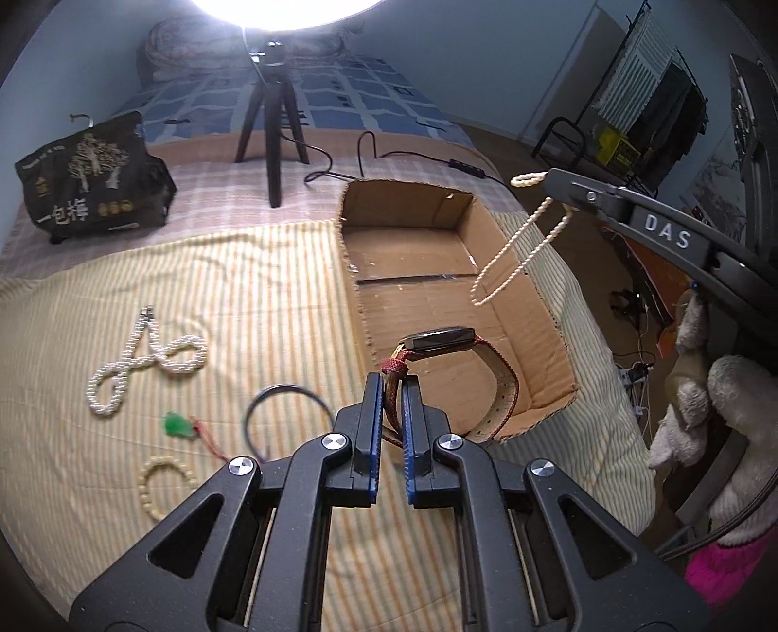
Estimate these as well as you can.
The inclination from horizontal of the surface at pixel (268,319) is 0°.
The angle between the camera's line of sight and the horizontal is 55°.
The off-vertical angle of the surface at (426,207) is 10°.
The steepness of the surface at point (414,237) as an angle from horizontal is 2°.
